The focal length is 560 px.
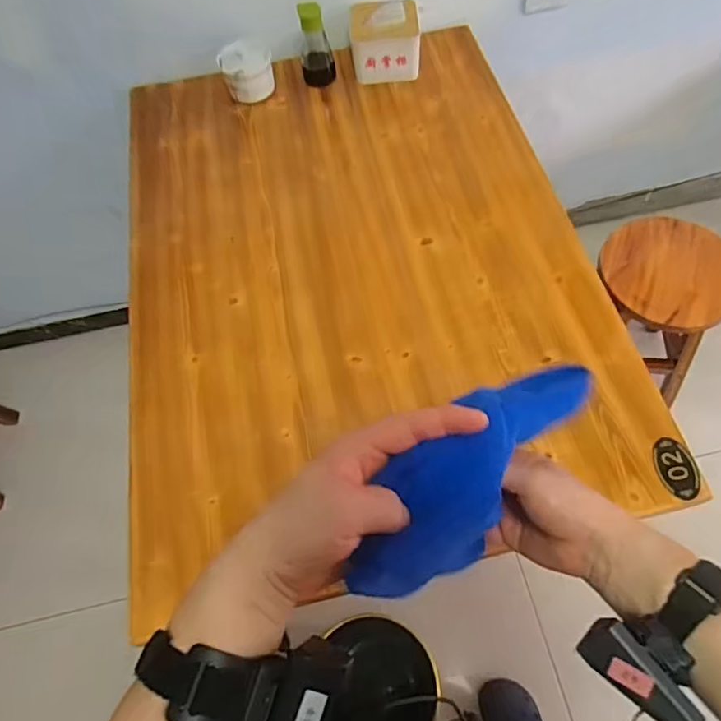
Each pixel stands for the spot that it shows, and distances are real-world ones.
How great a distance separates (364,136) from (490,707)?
1153 mm

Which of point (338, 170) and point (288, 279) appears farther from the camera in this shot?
point (338, 170)

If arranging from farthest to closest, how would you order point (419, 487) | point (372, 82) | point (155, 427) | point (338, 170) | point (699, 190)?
1. point (699, 190)
2. point (372, 82)
3. point (338, 170)
4. point (155, 427)
5. point (419, 487)

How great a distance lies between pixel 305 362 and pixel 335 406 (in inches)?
3.08

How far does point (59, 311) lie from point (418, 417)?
154.5 cm

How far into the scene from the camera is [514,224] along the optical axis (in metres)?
0.842

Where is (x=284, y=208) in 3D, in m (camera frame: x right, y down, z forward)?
(-0.123, -0.246, 0.898)

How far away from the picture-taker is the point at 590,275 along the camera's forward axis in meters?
0.788

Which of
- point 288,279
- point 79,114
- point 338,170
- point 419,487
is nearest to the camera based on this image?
point 419,487

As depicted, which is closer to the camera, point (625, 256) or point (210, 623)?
point (210, 623)

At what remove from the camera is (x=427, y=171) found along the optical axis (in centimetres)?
90.2

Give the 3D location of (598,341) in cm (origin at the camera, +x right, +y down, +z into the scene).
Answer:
(32.2, -2.6, 73.9)

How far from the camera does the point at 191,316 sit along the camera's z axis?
2.680 feet

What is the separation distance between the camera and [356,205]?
0.886m

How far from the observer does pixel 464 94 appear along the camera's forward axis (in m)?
0.971

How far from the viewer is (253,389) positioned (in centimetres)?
75.8

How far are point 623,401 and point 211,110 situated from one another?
853 mm

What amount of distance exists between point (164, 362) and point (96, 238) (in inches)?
35.99

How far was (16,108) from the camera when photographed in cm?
129.0

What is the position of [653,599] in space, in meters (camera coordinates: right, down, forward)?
(0.191, 0.156, 0.357)

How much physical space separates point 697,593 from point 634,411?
385 millimetres

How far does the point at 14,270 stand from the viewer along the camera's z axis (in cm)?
152.1

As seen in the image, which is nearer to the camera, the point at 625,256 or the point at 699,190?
the point at 625,256
